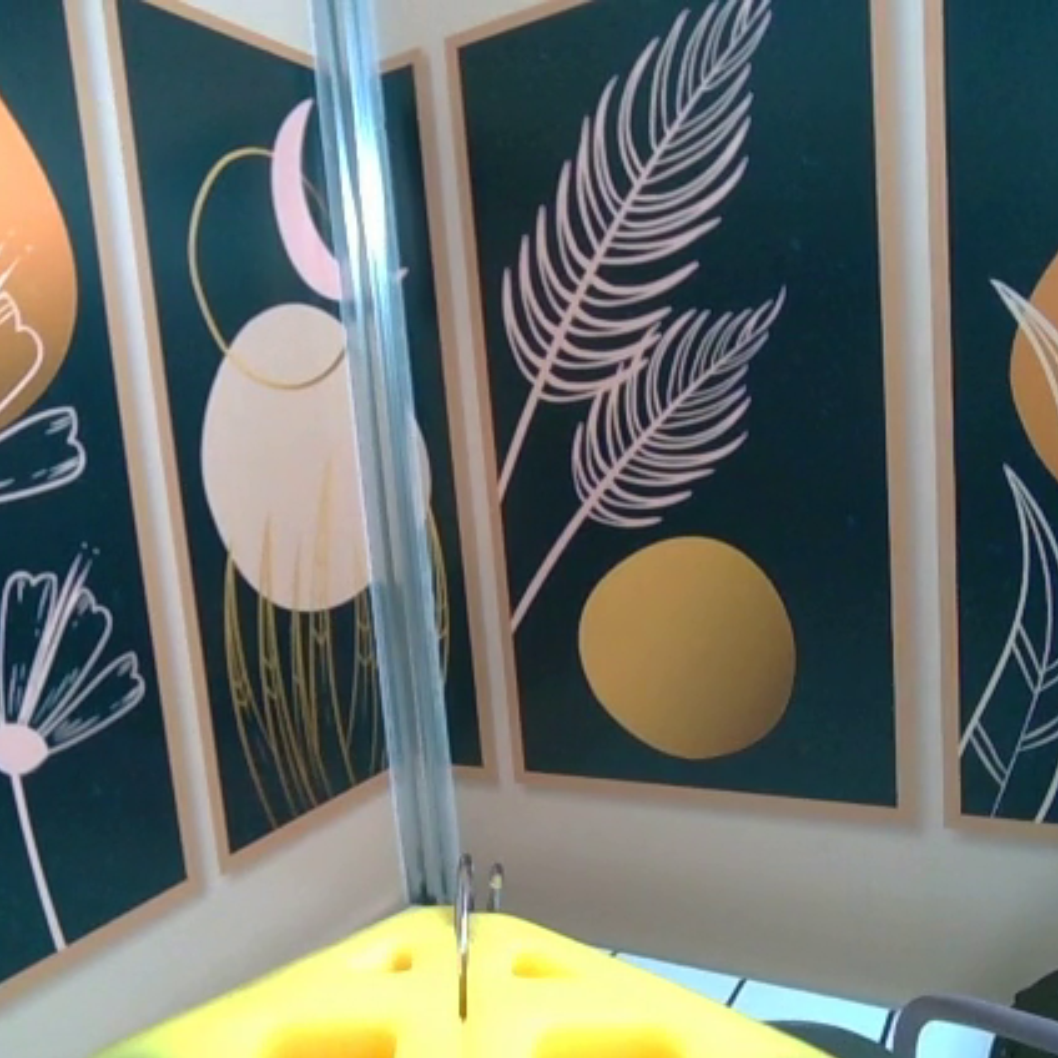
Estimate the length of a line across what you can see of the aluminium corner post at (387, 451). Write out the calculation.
Real size ≈ 5.8 cm
Endpoints: (358, 454), (423, 448)
Size in the image = √((423 − 358)² + (454 − 448)²) = 65 px
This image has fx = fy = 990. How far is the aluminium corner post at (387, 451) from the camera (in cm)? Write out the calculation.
Distance from the camera = focal length × real size / size in the image = 990 × 5.8 / 65 = 88.3 cm
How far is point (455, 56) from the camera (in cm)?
79.4
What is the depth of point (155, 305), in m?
0.680
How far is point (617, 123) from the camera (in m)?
0.735
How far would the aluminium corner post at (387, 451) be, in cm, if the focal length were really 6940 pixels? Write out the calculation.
Distance from the camera = focal length × real size / size in the image = 6940 × 5.8 / 65 = 619.3 cm
